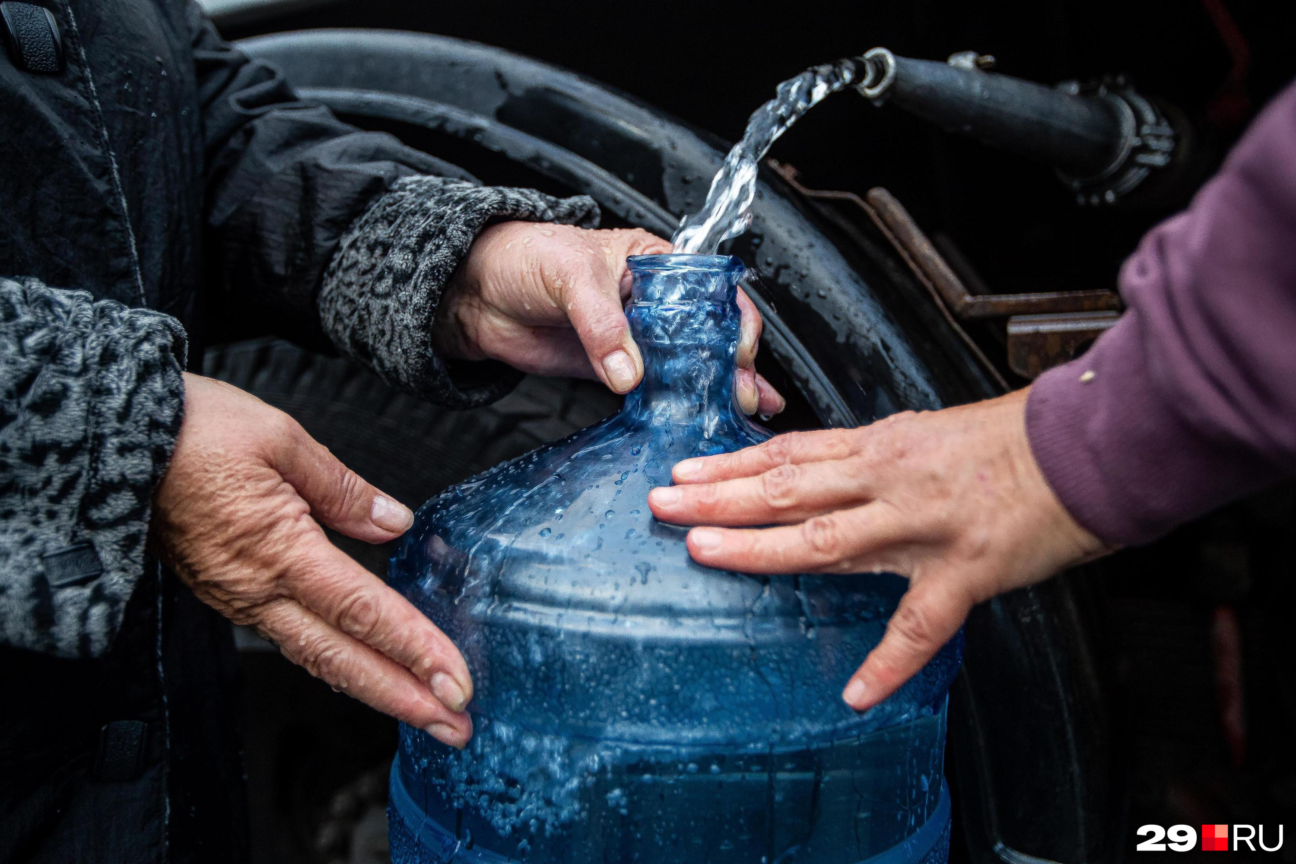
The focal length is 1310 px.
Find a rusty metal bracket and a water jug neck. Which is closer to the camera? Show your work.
Rusty metal bracket: pixel (1025, 312), depth ≈ 72.4 cm
Water jug neck: pixel (686, 340), depth ≈ 61.2 cm
Comparison: 61.2 < 72.4
Answer: water jug neck
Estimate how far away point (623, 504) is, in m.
0.578
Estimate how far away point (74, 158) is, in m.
0.628
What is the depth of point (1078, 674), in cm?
71.4
